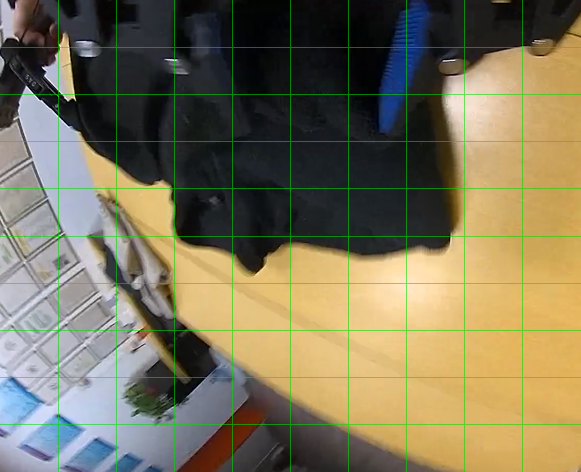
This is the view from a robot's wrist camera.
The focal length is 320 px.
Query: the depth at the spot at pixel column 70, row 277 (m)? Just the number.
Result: 1.79
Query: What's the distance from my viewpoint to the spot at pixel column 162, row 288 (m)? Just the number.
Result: 0.76
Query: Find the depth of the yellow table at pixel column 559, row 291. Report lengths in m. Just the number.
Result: 0.17
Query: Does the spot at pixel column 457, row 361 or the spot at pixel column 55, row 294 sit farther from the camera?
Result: spot at pixel column 55, row 294
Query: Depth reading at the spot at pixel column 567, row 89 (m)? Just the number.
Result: 0.11
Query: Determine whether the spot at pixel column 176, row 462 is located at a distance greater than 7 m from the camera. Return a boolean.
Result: False
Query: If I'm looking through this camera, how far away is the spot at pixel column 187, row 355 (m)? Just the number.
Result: 2.63
